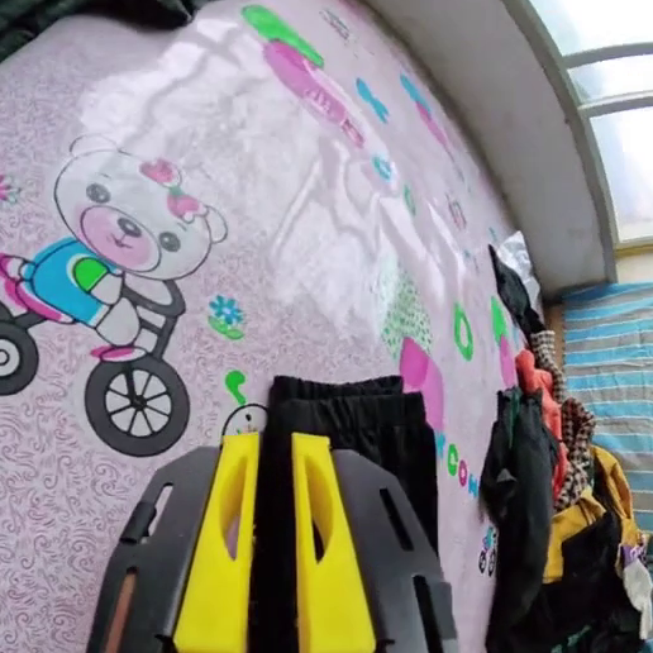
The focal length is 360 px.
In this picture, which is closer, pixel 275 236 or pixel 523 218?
pixel 275 236

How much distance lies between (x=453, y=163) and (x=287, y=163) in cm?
81.2

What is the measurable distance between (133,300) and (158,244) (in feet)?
0.16

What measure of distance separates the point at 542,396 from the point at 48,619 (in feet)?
3.61

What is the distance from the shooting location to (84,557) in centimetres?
13.5

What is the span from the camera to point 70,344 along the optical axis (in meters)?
0.17

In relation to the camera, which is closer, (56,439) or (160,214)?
(56,439)

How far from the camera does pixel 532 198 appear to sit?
164.1cm

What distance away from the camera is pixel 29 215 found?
0.17 m

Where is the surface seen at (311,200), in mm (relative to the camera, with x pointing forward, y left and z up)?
(387, 12, 136)

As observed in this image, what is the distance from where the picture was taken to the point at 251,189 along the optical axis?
1.054 feet

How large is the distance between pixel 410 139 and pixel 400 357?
0.54 metres

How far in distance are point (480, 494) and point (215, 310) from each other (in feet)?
1.98

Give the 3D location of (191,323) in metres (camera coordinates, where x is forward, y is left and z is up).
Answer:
(0.237, 0.091, 0.005)

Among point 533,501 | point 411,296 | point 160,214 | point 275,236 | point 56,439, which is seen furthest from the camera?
point 533,501

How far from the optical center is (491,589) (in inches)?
24.68

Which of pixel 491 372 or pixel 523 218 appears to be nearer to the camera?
pixel 491 372

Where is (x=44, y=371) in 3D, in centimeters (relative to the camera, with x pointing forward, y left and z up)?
(15.5, 15.1, -1.4)

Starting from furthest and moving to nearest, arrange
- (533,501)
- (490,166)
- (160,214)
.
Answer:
1. (490,166)
2. (533,501)
3. (160,214)

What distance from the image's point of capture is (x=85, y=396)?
16.9cm

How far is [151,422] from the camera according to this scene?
0.637 feet

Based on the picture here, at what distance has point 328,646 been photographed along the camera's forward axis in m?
0.05

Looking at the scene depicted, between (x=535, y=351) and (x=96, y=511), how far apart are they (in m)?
1.33
